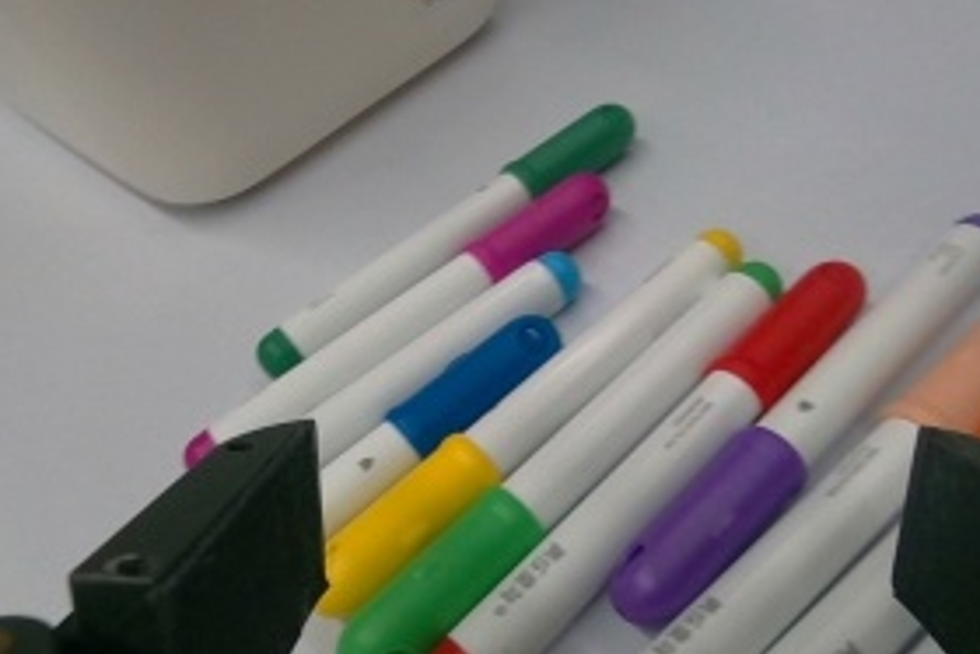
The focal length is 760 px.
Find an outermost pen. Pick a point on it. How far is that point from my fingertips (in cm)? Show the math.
Where the fingertips would meet: pixel (594, 449), depth ≈ 11.2 cm
Outermost pen: pixel (582, 148), depth ≈ 23.3 cm
Forward = object depth - fingertip depth = 23.3 - 11.2 = 12.1 cm
Right of the fingertips ≈ 0.6 cm
Down from the fingertips ≈ -8.5 cm
Straight-line distance = √(forward² + right² + down²) = √(12.1² + 0.6² + (-8.5)²) = 14.8 cm
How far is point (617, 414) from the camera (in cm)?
17.2
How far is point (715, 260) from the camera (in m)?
0.197
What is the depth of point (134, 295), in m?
0.246
